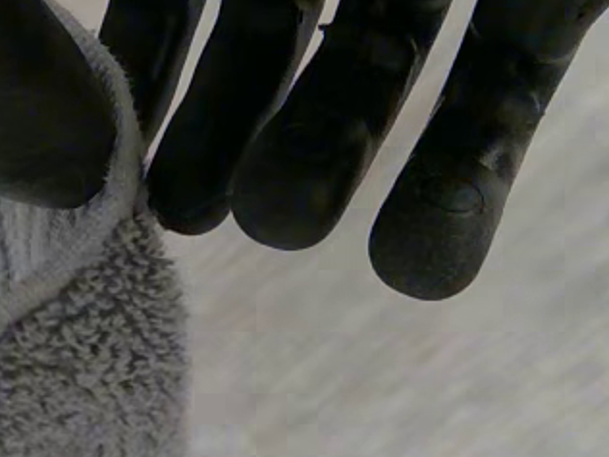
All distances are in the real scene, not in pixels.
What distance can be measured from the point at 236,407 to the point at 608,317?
0.936 feet

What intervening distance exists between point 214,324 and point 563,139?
0.999 ft

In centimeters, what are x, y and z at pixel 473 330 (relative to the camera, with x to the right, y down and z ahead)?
(12.3, 7.7, 58.5)

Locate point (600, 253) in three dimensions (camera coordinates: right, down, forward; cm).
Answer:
(20.7, 1.9, 57.4)

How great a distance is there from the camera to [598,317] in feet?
1.853

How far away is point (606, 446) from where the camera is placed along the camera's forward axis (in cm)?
54.5

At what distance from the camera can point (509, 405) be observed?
0.567 metres

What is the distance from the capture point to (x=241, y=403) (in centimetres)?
62.1

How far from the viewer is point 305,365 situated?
0.613 meters

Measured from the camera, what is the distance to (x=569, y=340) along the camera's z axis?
566 millimetres

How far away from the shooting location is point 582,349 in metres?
0.563

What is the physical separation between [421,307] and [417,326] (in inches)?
0.60

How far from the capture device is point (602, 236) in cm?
57.6

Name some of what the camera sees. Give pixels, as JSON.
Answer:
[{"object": "towel", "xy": [62, 456]}]

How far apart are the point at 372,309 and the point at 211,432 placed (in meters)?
0.168
